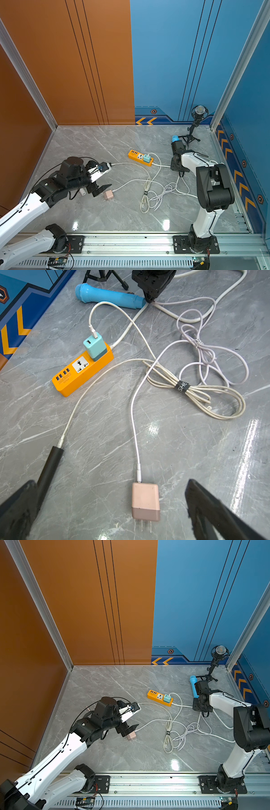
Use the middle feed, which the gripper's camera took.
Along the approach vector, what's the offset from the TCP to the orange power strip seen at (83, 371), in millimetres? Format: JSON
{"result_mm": 288}
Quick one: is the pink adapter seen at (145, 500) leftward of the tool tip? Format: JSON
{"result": false}
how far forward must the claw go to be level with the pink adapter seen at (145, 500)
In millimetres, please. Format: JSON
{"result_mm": 81}
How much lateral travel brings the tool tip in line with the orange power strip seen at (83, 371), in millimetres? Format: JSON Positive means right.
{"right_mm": -69}
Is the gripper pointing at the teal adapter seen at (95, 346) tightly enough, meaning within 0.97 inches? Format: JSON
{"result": false}
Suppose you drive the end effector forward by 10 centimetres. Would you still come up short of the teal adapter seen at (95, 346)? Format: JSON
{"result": true}
